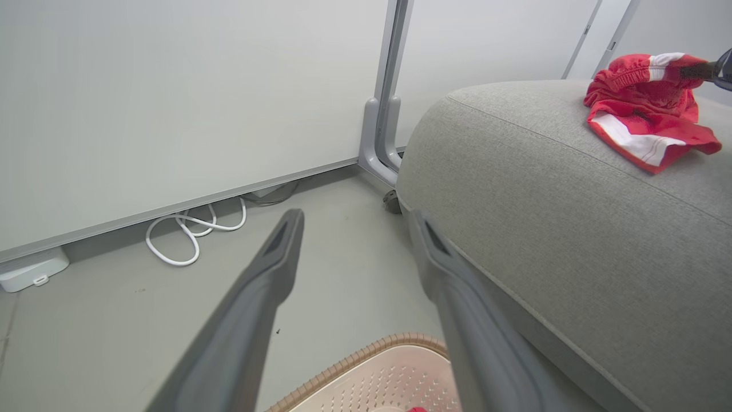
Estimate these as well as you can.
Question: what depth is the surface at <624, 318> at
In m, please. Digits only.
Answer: 0.291

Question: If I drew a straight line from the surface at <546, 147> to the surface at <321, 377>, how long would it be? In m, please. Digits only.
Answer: 0.361

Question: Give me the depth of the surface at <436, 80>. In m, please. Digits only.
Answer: 0.801

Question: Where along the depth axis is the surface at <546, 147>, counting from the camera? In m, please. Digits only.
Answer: 0.342

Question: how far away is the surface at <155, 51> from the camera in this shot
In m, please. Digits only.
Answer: 0.393

